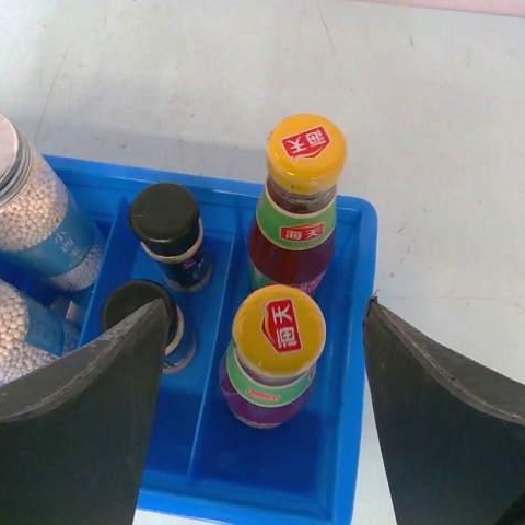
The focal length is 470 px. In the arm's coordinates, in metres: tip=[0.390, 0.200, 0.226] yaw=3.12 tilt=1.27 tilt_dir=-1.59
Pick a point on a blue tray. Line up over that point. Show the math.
Blue tray: pixel (234, 473)
Where the gripper would land: (264, 330)
Error right in the picture ≈ -0.025 m
Error up in the picture ≈ -0.056 m
Picture right, in the arm's axes = (cos(yaw), sin(yaw)) = (cos(3.12), sin(3.12)) = (-1.000, 0.022)
Picture up, in the arm's axes = (-sin(yaw), cos(yaw)) = (-0.022, -1.000)
Move = error right × picture right + error up × picture up = -0.025 × (-1.000, 0.022) + (-0.056) × (-0.022, -1.000) = (0.026, 0.055) m
Goal = tip + move = (0.390, 0.200) + (0.026, 0.055) = (0.416, 0.255) m
Length of the move = √(0.026² + 0.055²) = 0.061 m
Lined up before moving (within 0.02 m)? 0.061 ≥ 0.02, so no
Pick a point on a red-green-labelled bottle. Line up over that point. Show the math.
Red-green-labelled bottle: pixel (292, 234)
Where the gripper would land: (264, 330)
Error right in the picture ≈ 0.013 m
Error up in the picture ≈ 0.058 m
Picture right, in the arm's axes = (cos(yaw), sin(yaw)) = (cos(3.12), sin(3.12)) = (-1.000, 0.022)
Picture up, in the arm's axes = (-sin(yaw), cos(yaw)) = (-0.022, -1.000)
Move = error right × picture right + error up × picture up = 0.013 × (-1.000, 0.022) + 0.058 × (-0.022, -1.000) = (-0.014, -0.058) m
Goal = tip + move = (0.390, 0.200) + (-0.014, -0.058) = (0.376, 0.142) m
Length of the move = √((-0.014)² + (-0.058)²) = 0.060 m
Lined up before moving (within 0.02 m)? 0.060 ≥ 0.02, so no
